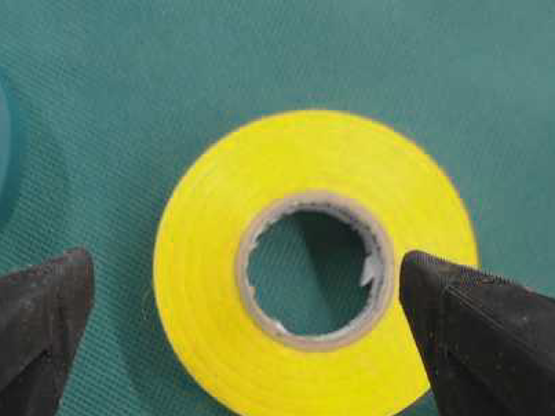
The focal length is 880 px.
So how far away from us is the point at (495,161) in this picture? In inches, please. No need to be exact. 9
What's the distance to the point at (238,324) from the camera position? In inches, please. No need to be exact. 8
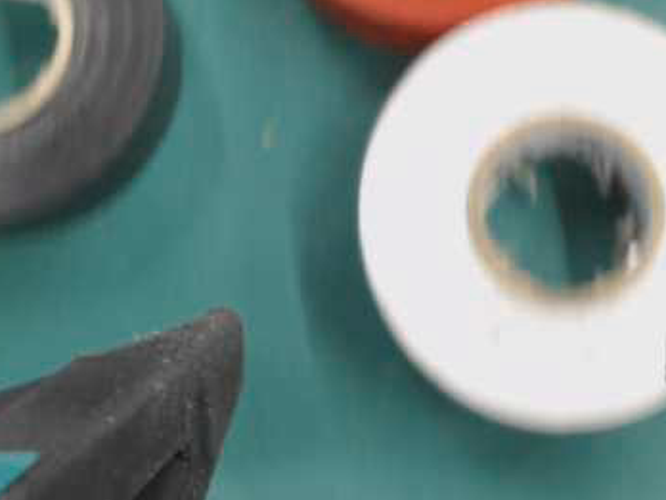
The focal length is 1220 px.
So how far away from us is the white roll at (567,213) in this picture? In inches, please. No need to be exact. 9
What's the distance to the point at (622,320) from the camera position? In inches, please. No need to be exact. 8
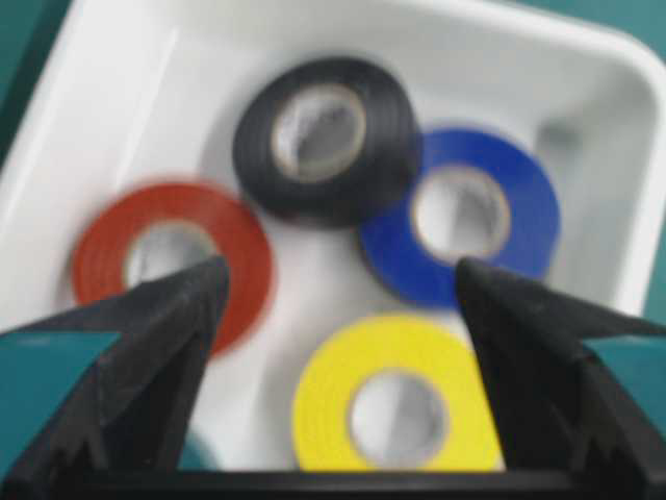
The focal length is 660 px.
So how far away from us is the black tape at (325,136) in this picture? In inches, please. No need to be exact. 10
What's the distance to the white case at (116,104) from the camera position? In inches, please. No need to be exact. 10
